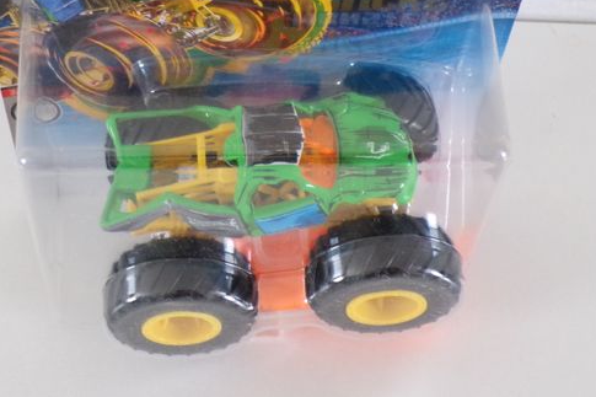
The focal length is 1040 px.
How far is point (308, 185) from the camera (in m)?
0.245
